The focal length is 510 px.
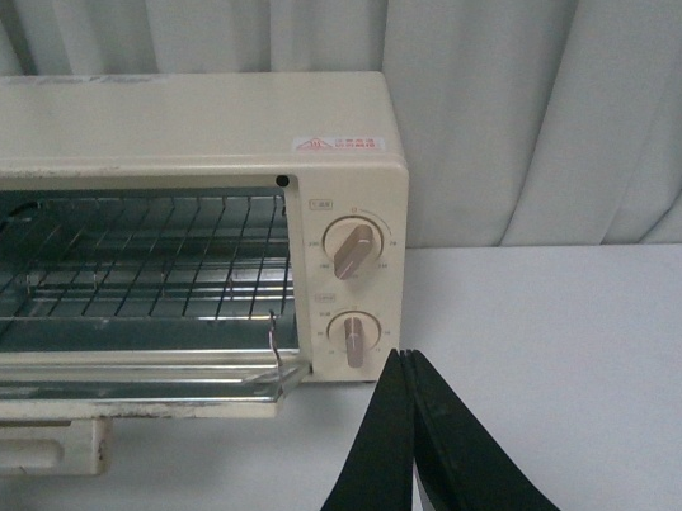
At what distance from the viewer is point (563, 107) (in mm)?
452

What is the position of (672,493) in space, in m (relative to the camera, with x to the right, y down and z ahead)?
(0.226, 0.163, 0.342)

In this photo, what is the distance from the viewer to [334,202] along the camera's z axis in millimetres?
298

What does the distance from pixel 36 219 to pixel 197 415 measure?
1.108ft

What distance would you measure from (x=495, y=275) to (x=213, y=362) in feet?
1.03

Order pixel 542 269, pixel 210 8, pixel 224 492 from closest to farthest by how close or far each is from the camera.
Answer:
pixel 224 492 → pixel 210 8 → pixel 542 269

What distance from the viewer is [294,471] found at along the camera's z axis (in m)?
0.35

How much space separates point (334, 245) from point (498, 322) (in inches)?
9.42

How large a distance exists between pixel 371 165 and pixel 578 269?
1.192 feet

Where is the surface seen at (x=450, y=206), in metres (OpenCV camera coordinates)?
(0.118, -0.054, 0.545)

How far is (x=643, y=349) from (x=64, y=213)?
55.9cm

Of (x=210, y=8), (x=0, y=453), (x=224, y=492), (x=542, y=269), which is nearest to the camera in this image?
(x=0, y=453)

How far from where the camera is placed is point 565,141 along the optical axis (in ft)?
1.56

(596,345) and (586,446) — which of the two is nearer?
(586,446)

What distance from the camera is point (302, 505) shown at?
1.099 ft

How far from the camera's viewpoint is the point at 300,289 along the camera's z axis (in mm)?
337

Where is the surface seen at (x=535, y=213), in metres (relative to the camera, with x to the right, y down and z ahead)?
(0.210, -0.045, 0.544)

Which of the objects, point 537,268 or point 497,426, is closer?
point 497,426

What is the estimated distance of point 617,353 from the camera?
448mm

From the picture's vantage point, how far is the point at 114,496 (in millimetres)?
341

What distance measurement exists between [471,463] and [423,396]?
15mm

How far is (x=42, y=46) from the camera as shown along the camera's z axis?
45.9 cm

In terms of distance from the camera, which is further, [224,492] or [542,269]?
[542,269]
